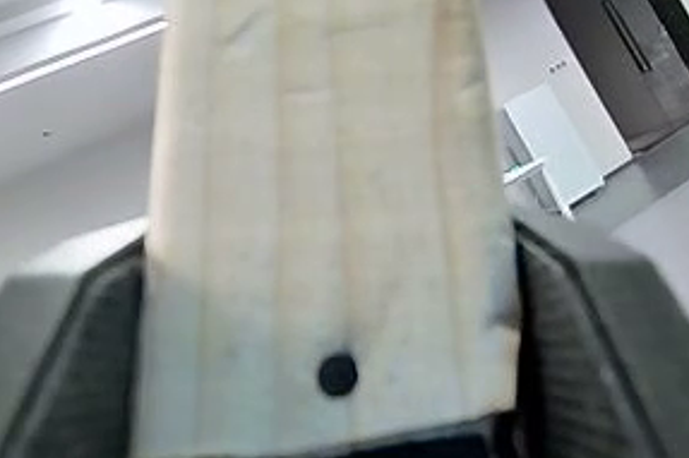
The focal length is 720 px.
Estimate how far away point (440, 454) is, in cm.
7.2
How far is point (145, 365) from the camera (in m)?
0.076
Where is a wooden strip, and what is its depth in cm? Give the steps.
Location: (327, 212)
Edge pixels: (171, 27), (476, 27)
Span in pixels = 476 - 171 = 305 px
Physical span ≈ 3.6 cm
Distance = focal length * physical span / span in pixels = 720 * 3.6 / 305 = 8.5 cm
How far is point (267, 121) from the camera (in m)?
0.083
